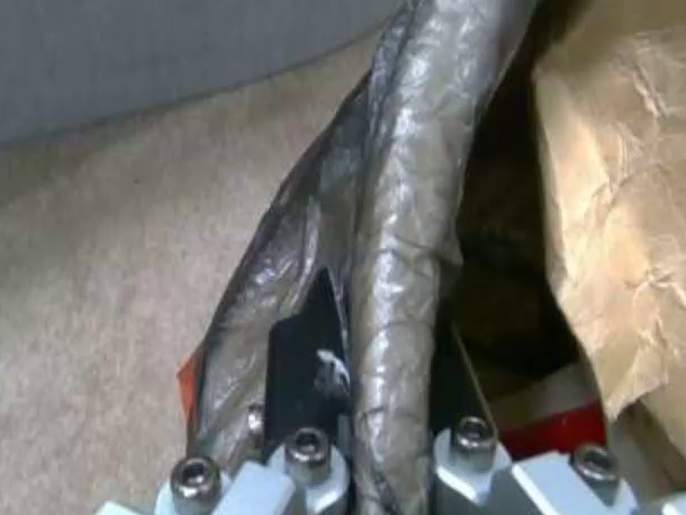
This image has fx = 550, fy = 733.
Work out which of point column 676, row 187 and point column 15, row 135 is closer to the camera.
Pretty sure it's point column 676, row 187.
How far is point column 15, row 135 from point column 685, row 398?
About 47.4cm apart.
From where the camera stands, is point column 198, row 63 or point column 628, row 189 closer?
That's point column 628, row 189.
